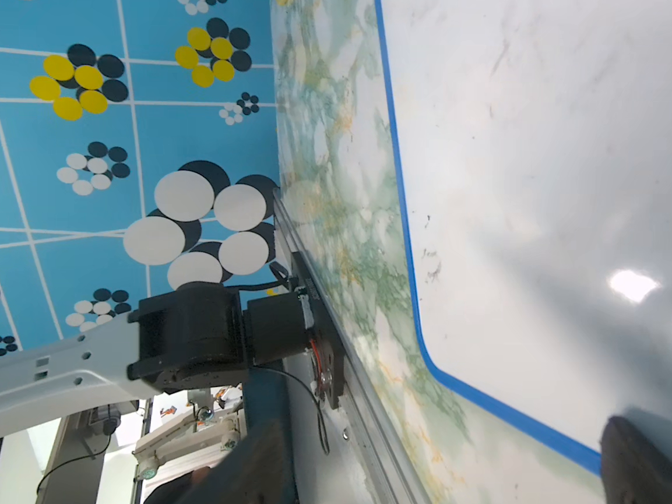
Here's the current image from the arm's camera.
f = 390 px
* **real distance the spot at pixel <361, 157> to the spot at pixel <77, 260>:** 0.57m.
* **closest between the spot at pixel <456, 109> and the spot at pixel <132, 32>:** The spot at pixel <456, 109>.
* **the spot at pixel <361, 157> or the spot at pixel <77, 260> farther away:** The spot at pixel <77, 260>.
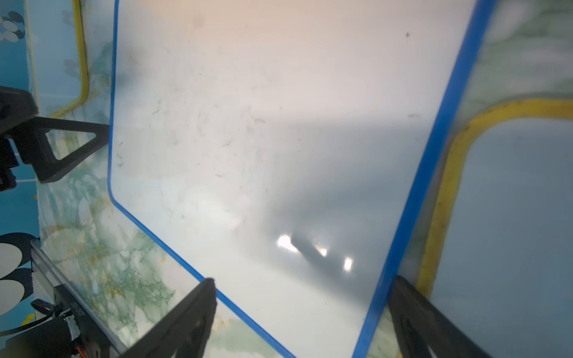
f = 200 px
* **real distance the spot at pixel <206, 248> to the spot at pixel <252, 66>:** 0.13m.
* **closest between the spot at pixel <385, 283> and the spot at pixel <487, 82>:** The spot at pixel <487, 82>.
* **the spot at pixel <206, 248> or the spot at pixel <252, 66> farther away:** The spot at pixel <206, 248>.
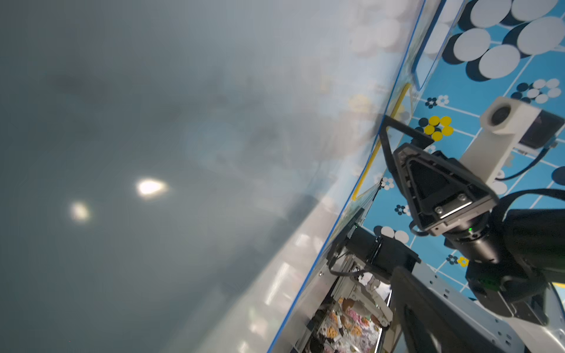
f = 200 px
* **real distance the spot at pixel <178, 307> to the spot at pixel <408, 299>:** 0.09m.
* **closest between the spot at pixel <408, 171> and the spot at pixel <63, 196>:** The spot at pixel <63, 196>.
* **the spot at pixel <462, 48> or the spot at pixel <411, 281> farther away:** The spot at pixel <462, 48>.
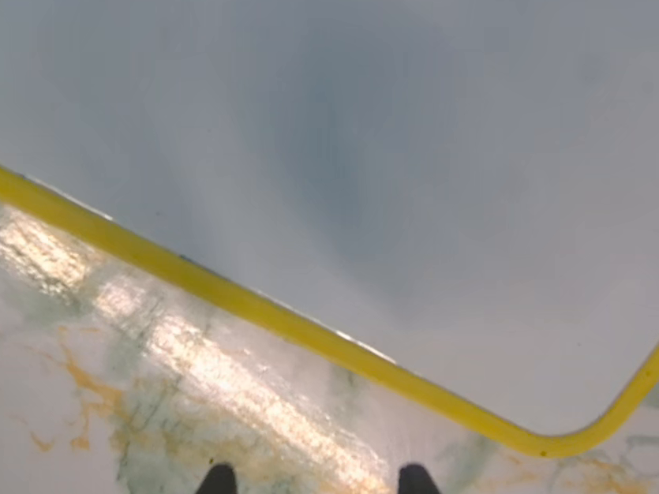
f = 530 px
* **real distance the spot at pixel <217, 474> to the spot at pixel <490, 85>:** 0.09m.
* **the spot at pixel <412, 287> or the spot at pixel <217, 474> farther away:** The spot at pixel <412, 287>.
